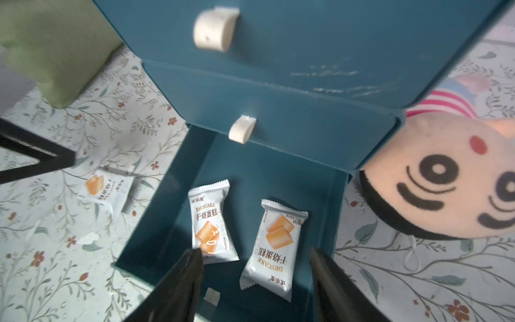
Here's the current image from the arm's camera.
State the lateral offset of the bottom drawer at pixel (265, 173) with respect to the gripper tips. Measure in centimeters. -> Right: 1.2 cm.
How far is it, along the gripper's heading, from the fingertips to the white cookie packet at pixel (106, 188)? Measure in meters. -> ~0.150 m.
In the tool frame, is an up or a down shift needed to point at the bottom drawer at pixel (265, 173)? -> Down.
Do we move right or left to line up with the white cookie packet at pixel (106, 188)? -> Left.
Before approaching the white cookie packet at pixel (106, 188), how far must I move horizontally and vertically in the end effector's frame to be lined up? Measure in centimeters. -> Left: 21.8 cm / down: 6.5 cm.
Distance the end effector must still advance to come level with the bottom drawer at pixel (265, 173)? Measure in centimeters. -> ~15.1 cm.
